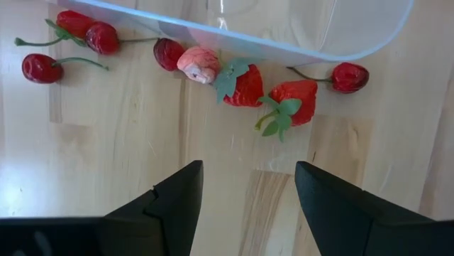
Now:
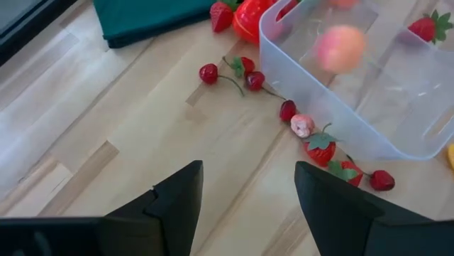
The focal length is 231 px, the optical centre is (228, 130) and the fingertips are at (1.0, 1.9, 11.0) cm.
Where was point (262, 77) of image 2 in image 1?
[105, 26]
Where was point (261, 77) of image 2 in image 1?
[104, 28]
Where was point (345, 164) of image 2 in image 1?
[281, 92]
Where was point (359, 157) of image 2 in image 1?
[302, 62]
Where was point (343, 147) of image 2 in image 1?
[275, 59]
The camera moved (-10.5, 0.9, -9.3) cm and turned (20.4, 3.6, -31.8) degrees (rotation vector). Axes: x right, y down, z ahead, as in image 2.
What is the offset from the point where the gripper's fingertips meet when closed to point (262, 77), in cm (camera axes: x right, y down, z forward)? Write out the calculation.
Same point in image 1: (105, 26)
Lens distortion: small
Without the rotation = (105, 26) rotated by (-20.4, -3.6, 31.8) degrees = (149, 63)
Parallax in x = 149 - 262 = -113 px
Pixels from centre = 149 - 228 = -79 px
Depth = (focal length · move right - pixels from centre · move ahead) / parallax = (231 · (-10.5) - (-79) · (-9.3)) / (-113) = (-2425.5 - 734.7) / (-113) = -3160.2 / (-113) = 28.0 cm
Right of the camera = (x - centre x) · depth / focal length = (262 - 228) · 28.0 / 231 = 4.1 cm
Down from the camera = (y - centre y) · depth / focal length = (77 - 130) · 28.0 / 231 = -6.4 cm
Offset = (right, down, depth) - fingertips = (4.1, -6.4, 28.0) - (1.0, 1.9, 11.0) = (3.1, -8.3, 17.0) cm
Between the fingers? no
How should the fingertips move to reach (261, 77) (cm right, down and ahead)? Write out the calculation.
Same point in image 1: (104, 28)
Lens distortion: small
Without the rotation = (104, 28) rotated by (-20.4, -3.6, 31.8) degrees = (148, 64)
Parallax in x = 148 - 261 = -113 px
Pixels from centre = 148 - 228 = -80 px
Depth = (focal length · move right - pixels from centre · move ahead) / parallax = (231 · (-10.5) - (-80) · (-9.3)) / (-113) = (-2425.5 - 744) / (-113) = -3169.5 / (-113) = 28.0 cm
Right of the camera = (x - centre x) · depth / focal length = (261 - 228) · 28.0 / 231 = 4.0 cm
Down from the camera = (y - centre y) · depth / focal length = (77 - 130) · 28.0 / 231 = -6.4 cm
Offset = (right, down, depth) - fingertips = (4.0, -6.4, 28.0) - (1.0, 1.9, 11.0) = (3.0, -8.3, 17.0) cm
Between the fingers? no
